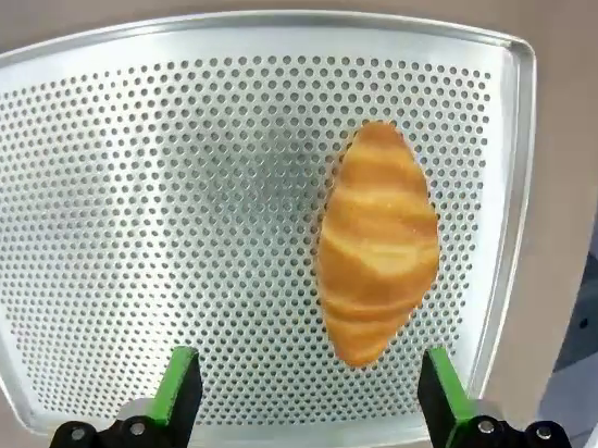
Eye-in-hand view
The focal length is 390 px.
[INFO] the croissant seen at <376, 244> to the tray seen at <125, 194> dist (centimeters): 14.9
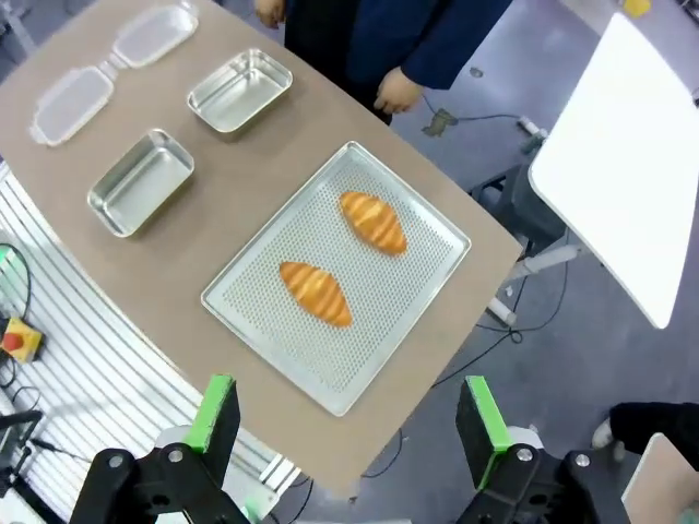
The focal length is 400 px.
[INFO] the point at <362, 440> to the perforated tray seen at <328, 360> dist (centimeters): 15.1
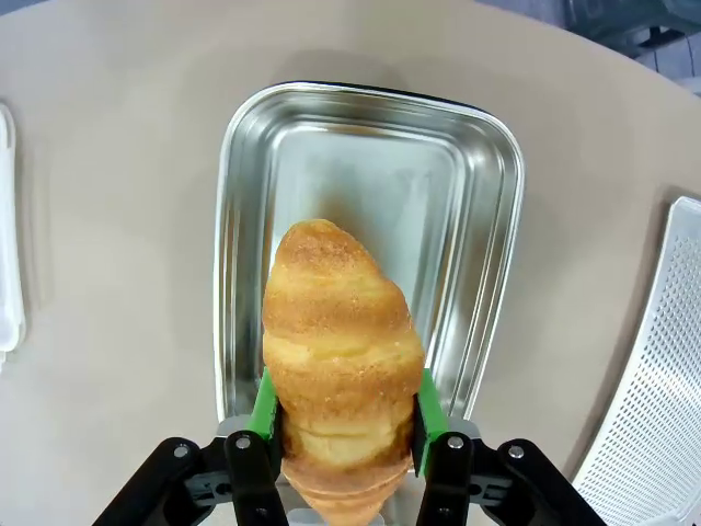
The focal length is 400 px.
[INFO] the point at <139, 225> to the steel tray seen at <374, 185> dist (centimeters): 13.7
